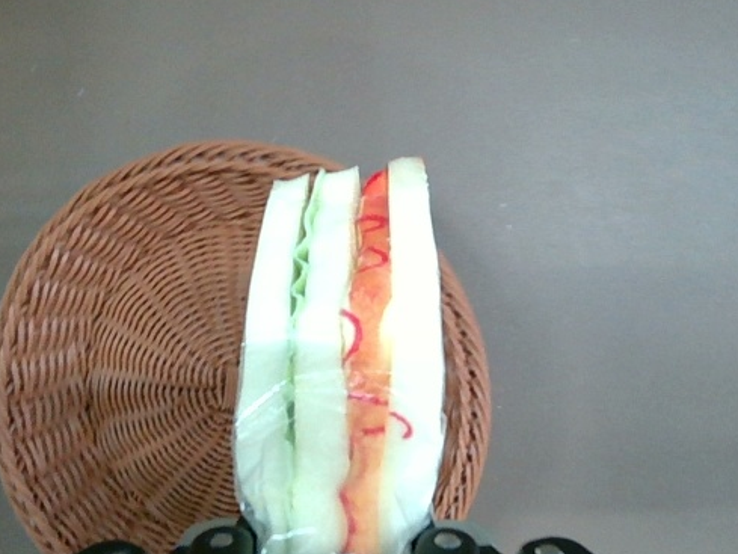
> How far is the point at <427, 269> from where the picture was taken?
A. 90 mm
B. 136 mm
B
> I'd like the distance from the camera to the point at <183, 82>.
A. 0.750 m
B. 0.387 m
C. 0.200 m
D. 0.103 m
B
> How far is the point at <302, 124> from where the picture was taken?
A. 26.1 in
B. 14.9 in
B
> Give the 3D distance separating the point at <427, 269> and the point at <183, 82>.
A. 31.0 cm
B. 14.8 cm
A
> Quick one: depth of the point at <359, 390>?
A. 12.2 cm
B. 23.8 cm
A
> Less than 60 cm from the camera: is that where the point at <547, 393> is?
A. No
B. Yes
B
